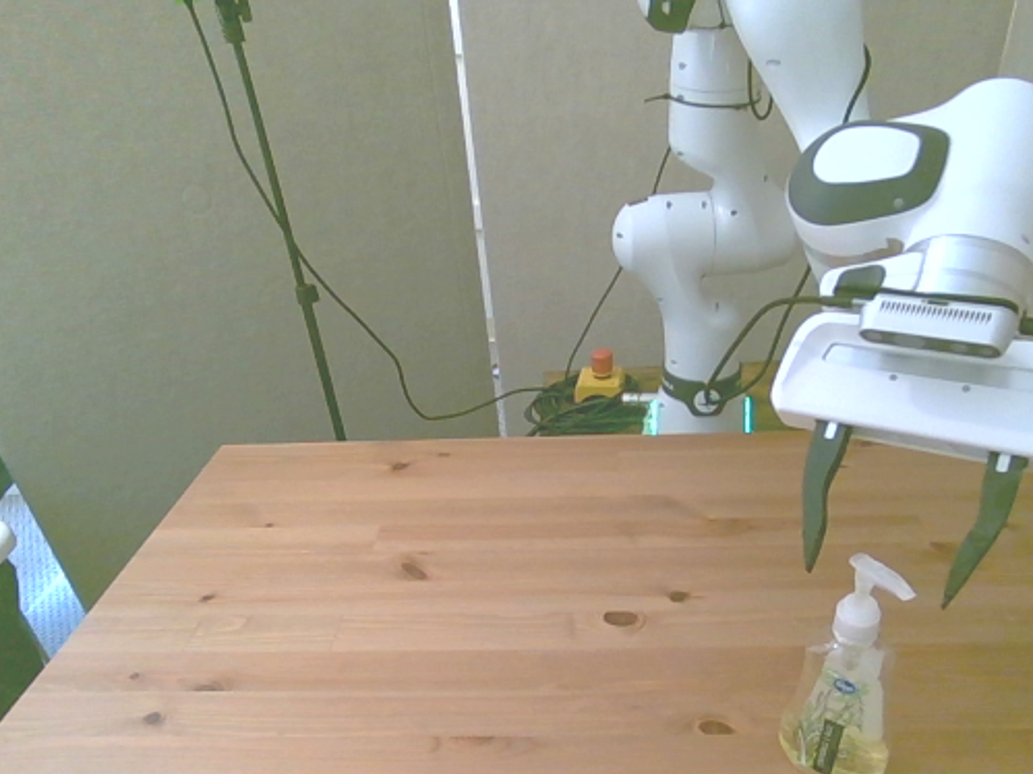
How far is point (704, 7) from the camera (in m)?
0.799
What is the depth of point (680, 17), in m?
0.808
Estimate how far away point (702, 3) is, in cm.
79.5
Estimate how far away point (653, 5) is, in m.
0.807
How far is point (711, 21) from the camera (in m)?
0.818
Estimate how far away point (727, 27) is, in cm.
83.2
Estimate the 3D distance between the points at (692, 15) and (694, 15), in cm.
0.2
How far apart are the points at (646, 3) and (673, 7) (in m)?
0.035
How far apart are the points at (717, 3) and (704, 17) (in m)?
0.020
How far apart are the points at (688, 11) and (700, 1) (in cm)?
1.4
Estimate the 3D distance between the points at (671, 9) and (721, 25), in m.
0.059
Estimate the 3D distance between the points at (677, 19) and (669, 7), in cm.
1.5
